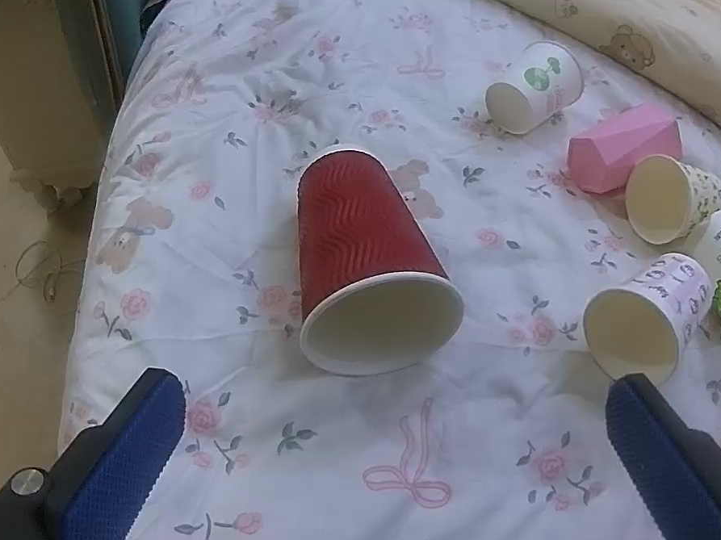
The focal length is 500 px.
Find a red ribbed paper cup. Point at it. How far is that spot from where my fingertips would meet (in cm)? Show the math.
Where the fingertips would meet: at (393, 363), depth ≈ 13.1 cm
Red ribbed paper cup: at (379, 303), depth ≈ 26.5 cm
Ahead = object depth - fingertip depth = 26.5 - 13.1 = 13.4 cm
Right of the fingertips ≈ -0.8 cm
Down from the fingertips ≈ 0.2 cm
Total distance = √(ahead² + right² + down²) = √(13.4² + (-0.8)² + 0.2²) = 13.4 cm
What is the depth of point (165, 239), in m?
0.30
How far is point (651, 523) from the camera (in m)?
0.22
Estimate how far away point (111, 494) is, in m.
0.07
